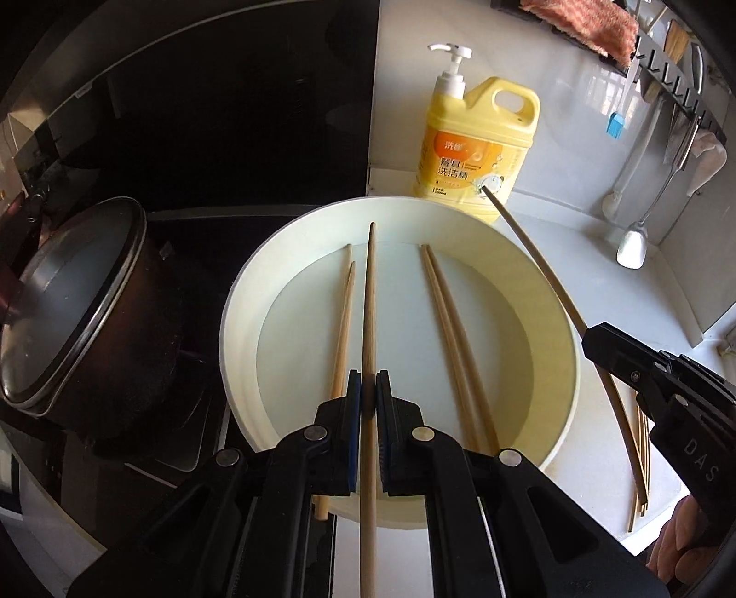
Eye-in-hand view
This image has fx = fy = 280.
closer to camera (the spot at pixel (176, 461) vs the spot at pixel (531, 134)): The spot at pixel (176, 461)
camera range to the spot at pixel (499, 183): 0.315m
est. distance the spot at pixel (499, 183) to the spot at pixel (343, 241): 0.219m
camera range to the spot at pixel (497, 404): 0.216m
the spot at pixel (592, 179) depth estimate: 0.345m
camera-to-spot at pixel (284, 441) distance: 0.074m
